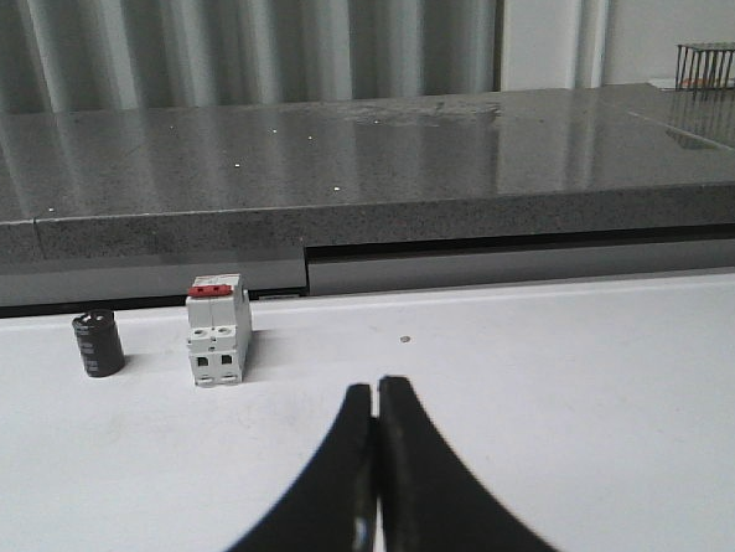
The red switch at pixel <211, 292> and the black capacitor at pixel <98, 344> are 10.0 centimetres apart.
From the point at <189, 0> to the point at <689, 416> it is 94.4 centimetres.
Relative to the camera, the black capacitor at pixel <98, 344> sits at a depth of 47.3 centimetres.
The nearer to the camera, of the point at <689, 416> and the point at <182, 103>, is the point at <689, 416>.
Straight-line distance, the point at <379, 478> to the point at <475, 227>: 48.4 centimetres.
